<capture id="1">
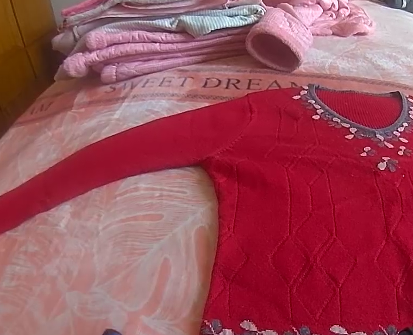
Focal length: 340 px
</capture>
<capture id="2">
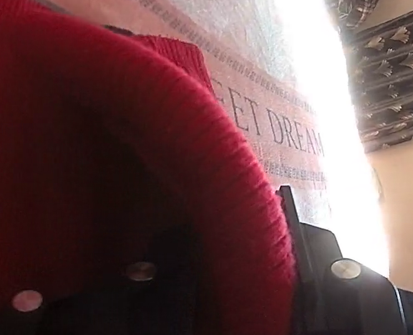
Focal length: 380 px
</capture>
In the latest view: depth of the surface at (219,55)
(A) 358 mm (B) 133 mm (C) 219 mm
A
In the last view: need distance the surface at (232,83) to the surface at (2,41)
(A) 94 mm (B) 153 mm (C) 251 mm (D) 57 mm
C
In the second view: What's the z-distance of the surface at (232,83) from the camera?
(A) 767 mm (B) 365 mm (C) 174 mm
B
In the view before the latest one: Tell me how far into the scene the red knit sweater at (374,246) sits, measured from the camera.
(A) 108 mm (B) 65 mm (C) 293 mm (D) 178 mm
C
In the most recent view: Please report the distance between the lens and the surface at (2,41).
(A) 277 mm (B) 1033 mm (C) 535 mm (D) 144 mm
D
